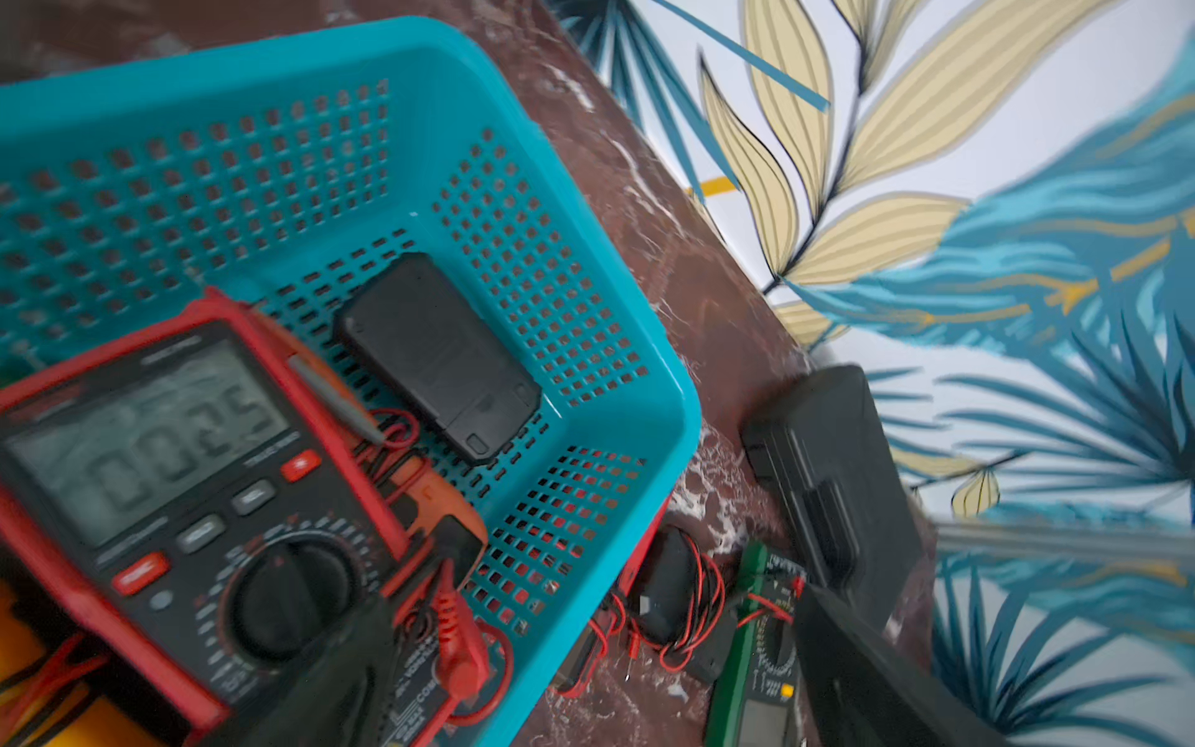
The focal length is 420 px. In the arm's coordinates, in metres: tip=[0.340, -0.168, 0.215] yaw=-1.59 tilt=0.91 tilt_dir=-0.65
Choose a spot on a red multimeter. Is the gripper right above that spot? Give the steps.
Red multimeter: at (163, 483)
Going straight down, the gripper lands at: (416, 534)
Offset right in the image ≈ -0.090 m
Offset up in the image ≈ 0.025 m
Image right, in the arm's axes = (cos(yaw), sin(yaw)) = (cos(-1.59), sin(-1.59)) = (-0.019, -1.000)
Image up, in the arm's axes = (-sin(yaw), cos(yaw)) = (1.000, -0.019)
Move = offset right × image right + offset up × image up = -0.090 × (-0.019, -1.000) + 0.025 × (1.000, -0.019) = (0.027, 0.090) m
New position = tip + move = (0.340, -0.168) + (0.027, 0.090) = (0.367, -0.078) m
Distance to move = √(0.027² + 0.090²) = 0.094 m
Lined up (within 0.02 m)? 0.094 ≥ 0.02, so no
